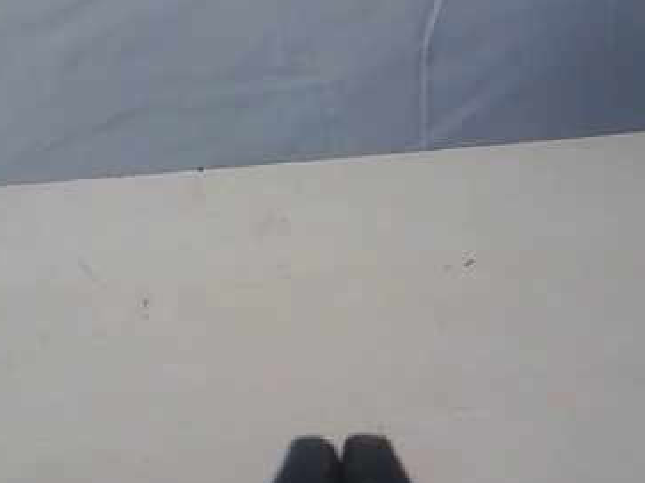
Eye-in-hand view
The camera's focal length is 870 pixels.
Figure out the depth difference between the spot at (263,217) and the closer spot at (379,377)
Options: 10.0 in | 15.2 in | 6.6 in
6.6 in
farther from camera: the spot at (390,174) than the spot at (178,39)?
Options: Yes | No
No
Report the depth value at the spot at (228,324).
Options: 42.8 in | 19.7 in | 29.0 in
19.7 in
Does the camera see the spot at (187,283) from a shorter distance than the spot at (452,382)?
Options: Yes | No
No
